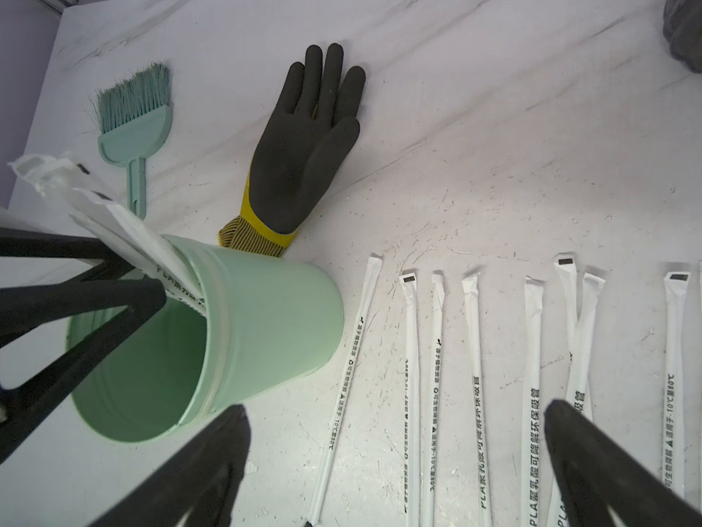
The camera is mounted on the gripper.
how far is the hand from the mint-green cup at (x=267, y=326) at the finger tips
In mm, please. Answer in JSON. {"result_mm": 128}
